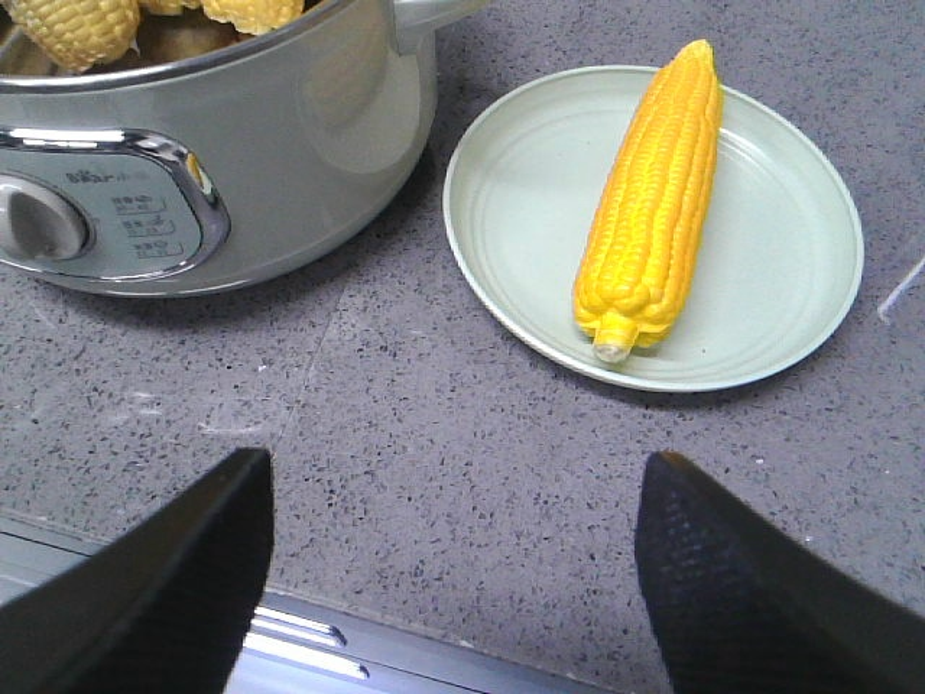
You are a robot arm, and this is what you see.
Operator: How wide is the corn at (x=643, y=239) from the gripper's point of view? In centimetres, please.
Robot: around 4.6 cm
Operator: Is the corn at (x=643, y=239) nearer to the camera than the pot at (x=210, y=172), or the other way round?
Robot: the pot
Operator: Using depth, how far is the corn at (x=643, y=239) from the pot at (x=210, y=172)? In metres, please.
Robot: around 0.174 m
